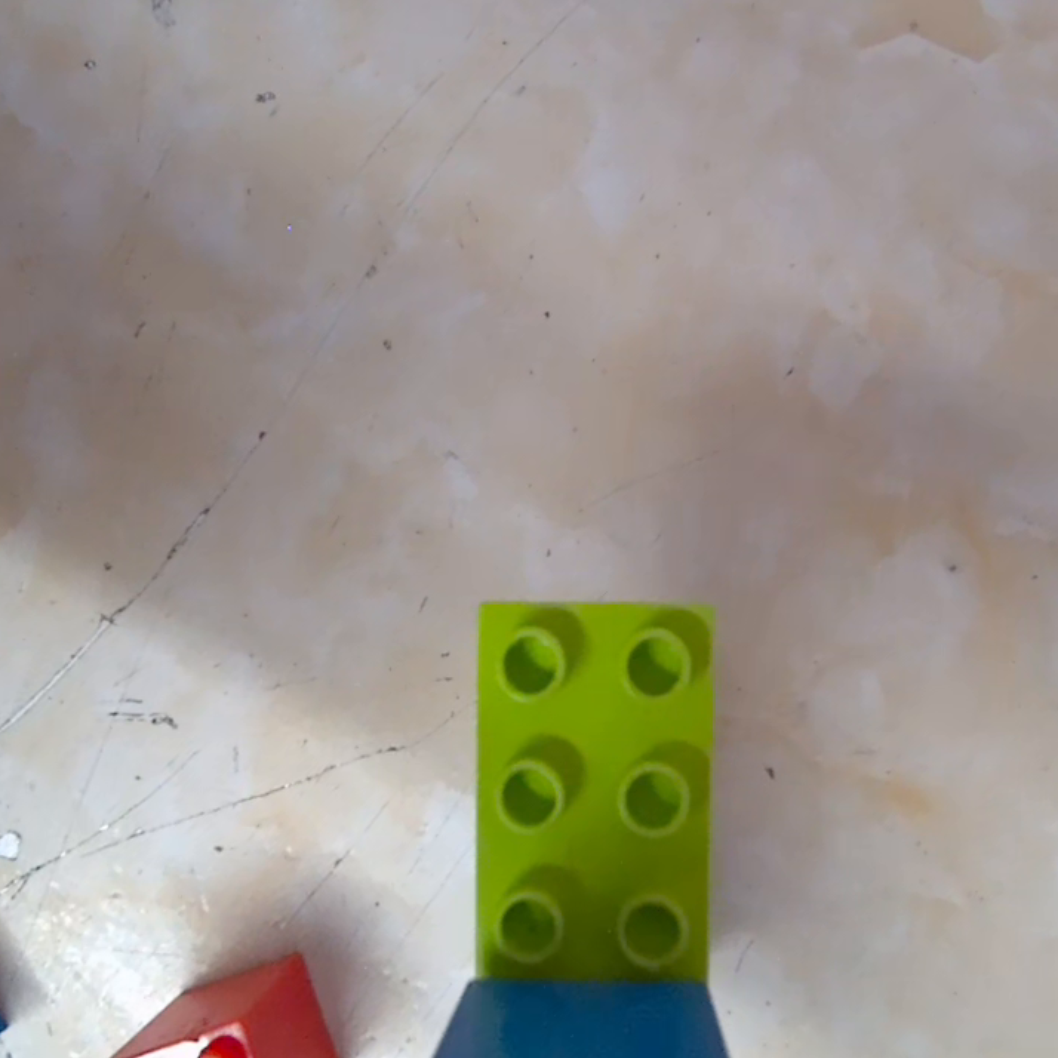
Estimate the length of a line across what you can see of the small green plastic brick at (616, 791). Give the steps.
Physical size ≈ 3.0 cm
Endpoints: (478, 790), (708, 793)
Apparent size = sqrt((708 - 478)^2 + (793 - 790)^2) = 230 px
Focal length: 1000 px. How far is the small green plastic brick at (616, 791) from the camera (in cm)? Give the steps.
Distance from the camera = focal length * physical size / apparent size = 1000 * 3.0 / 230 = 13.0 cm
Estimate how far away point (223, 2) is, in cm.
22.5
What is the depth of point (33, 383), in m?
0.231
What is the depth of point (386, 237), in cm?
22.6
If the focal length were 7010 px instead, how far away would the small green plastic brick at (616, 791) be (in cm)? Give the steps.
Distance from the camera = focal length * physical size / apparent size = 7010 * 3.0 / 230 = 91.4 cm
